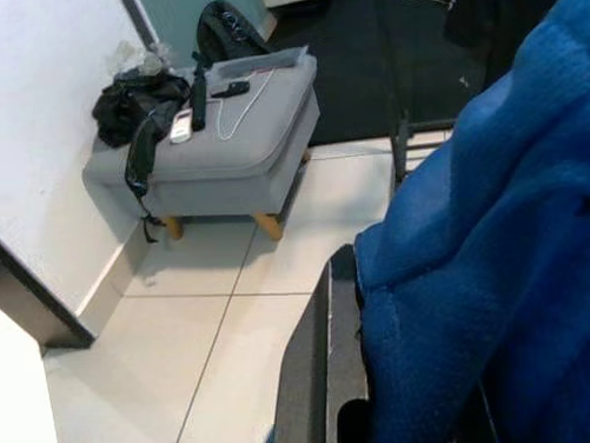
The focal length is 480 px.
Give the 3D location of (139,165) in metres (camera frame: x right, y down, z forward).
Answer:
(-0.352, -0.128, 1.108)

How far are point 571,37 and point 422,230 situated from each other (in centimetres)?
3.3

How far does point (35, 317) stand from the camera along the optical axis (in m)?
1.15

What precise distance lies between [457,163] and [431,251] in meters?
0.01

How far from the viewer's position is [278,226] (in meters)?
1.25

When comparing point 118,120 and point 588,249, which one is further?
point 118,120

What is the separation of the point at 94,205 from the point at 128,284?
0.738 feet

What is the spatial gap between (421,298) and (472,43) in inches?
37.02

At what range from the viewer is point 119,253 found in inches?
49.72

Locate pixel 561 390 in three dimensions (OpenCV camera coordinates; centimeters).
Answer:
(3.7, 2.4, 6.6)

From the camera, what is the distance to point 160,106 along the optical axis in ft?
3.73

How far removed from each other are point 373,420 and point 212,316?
1.10 m

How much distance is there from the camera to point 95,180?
1.20 m

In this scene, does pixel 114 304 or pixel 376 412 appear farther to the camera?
pixel 114 304

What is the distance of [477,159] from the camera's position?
63mm

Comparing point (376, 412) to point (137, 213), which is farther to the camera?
point (137, 213)

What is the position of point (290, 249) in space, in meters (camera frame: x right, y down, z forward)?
(-0.011, 0.068, 1.214)

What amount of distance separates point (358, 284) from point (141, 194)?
111.5 cm

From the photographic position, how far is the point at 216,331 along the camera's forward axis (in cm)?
110.1

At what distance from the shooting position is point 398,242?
75 millimetres

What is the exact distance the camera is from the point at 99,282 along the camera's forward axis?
120.4 centimetres
